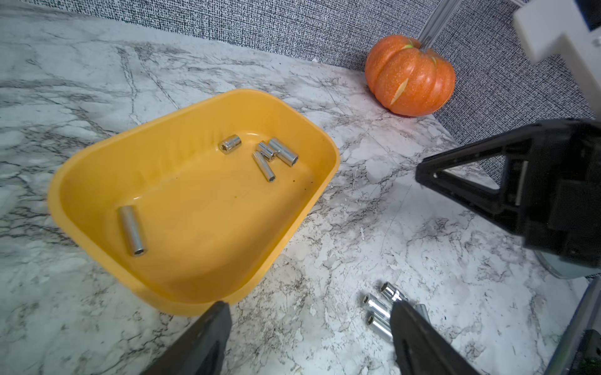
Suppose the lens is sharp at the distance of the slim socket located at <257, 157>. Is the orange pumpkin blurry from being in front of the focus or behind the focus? Behind the focus.
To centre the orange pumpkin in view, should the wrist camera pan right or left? Right.
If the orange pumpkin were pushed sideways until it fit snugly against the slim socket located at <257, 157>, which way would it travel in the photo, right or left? Left.
